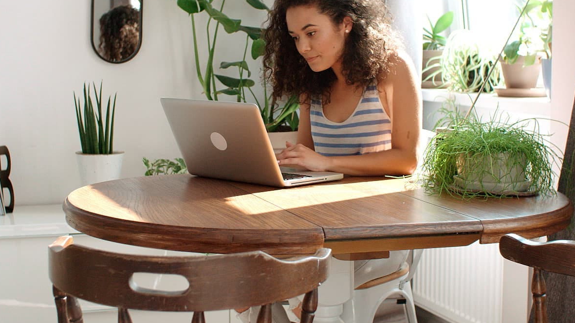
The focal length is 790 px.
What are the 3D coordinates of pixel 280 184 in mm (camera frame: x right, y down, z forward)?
(-17, 54, 1866)

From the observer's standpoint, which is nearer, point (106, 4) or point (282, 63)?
point (282, 63)

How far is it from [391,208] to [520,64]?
1366 millimetres

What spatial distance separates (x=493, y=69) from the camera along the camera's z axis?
9.53 feet

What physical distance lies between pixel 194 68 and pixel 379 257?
1.71 metres

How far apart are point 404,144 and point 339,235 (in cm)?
76

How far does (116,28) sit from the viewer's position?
3274 millimetres

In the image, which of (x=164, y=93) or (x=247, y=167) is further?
(x=164, y=93)

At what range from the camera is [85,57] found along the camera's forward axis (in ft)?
10.8

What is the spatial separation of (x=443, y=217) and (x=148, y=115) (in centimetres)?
208

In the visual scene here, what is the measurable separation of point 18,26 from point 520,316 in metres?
2.19

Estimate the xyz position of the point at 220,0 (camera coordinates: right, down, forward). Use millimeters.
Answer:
(-293, -708, 3449)

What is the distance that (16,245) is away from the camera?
9.31ft

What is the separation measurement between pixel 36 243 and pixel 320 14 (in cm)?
137

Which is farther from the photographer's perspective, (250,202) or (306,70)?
(306,70)

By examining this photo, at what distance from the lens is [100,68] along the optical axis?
10.9 ft

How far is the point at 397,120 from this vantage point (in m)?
2.16

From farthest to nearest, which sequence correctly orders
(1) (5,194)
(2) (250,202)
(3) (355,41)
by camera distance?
(1) (5,194) → (3) (355,41) → (2) (250,202)

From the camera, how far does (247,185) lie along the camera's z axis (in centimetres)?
194

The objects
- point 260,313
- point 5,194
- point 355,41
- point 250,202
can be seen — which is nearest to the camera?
point 260,313

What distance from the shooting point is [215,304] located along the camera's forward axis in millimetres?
1157

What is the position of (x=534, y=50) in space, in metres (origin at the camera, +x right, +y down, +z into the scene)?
(0.85, -0.38, 2.74)

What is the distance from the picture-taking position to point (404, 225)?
57.8 inches
